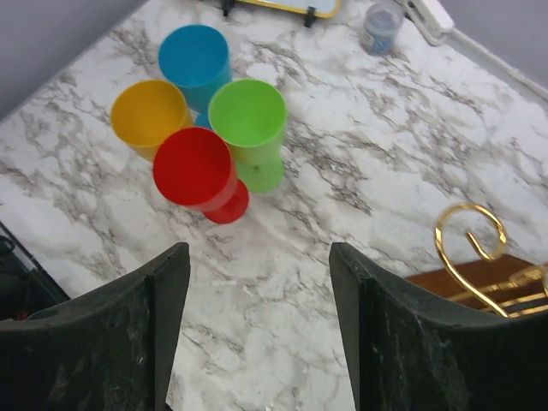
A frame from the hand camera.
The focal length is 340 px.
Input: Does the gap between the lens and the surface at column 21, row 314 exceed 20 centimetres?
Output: Yes.
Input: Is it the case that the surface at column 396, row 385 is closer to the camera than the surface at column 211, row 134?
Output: Yes.
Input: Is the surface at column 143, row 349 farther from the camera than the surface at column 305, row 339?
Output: No.
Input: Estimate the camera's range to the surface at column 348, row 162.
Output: 51.7 centimetres.
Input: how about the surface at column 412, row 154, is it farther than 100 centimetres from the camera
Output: No.
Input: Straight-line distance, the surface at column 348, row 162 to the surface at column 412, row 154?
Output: 9.9 centimetres.
